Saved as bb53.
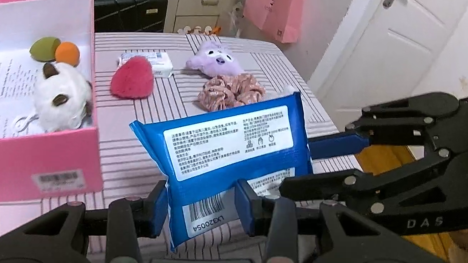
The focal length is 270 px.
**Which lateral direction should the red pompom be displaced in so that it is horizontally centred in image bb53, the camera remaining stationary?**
right

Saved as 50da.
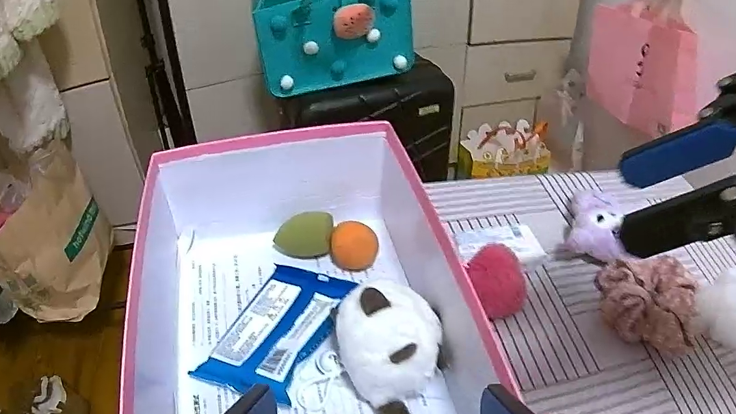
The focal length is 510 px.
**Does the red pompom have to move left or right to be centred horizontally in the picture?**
left

